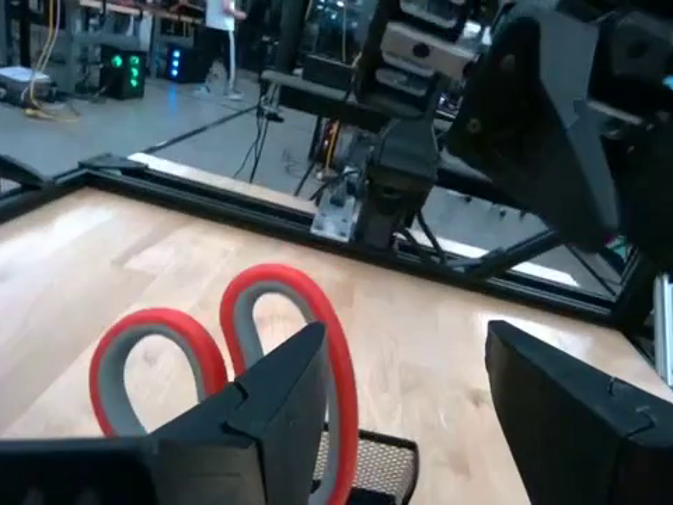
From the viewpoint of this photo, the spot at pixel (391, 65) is 181mm away.
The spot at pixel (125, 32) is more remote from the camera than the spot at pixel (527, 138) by 3917mm.
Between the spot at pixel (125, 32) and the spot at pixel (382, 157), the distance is 4391mm.
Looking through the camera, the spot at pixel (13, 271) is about 386mm away.
